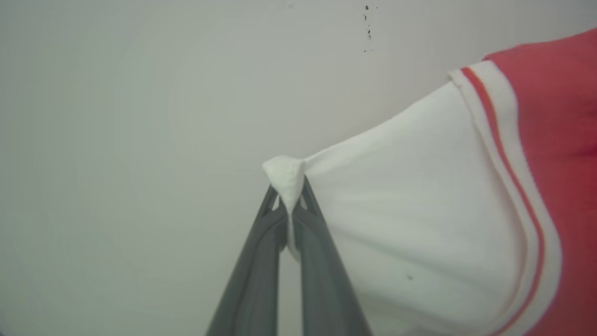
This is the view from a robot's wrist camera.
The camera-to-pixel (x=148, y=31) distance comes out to 370 mm.
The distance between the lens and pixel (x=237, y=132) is 417 mm.
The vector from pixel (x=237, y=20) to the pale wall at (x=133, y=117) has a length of 238 mm.
